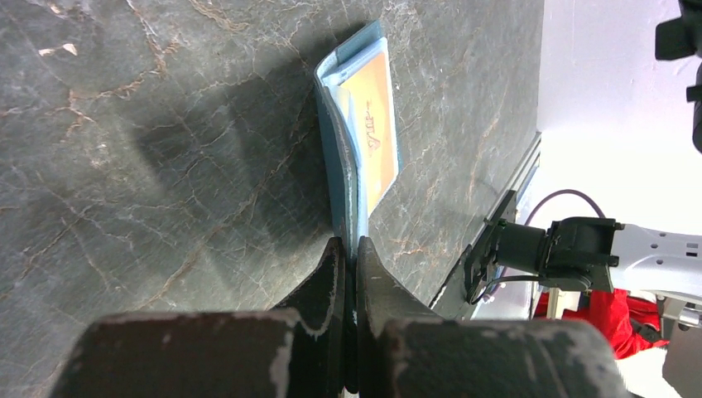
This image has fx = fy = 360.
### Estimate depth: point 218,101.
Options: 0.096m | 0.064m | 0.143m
0.143m

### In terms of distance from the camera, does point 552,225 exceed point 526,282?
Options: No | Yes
No

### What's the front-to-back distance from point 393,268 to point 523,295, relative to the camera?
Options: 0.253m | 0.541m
0.541m

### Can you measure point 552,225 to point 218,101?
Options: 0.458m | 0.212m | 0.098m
0.458m

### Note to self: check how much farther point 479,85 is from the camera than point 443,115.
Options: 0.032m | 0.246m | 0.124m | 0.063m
0.063m

